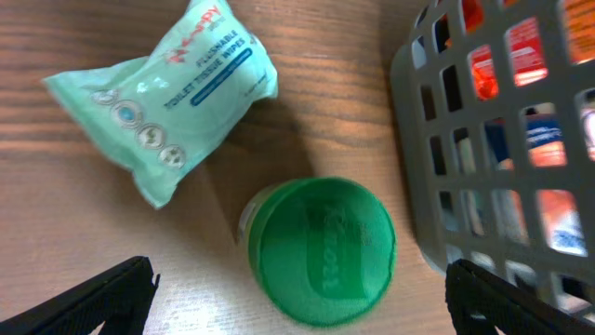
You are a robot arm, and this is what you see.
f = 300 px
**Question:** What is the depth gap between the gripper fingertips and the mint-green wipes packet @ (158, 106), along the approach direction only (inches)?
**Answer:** 3.3in from the fingertips.

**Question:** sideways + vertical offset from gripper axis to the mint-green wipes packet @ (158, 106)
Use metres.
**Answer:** The gripper should go 0.073m to the left and 0.032m up.

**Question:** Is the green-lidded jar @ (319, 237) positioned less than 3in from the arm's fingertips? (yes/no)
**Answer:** yes

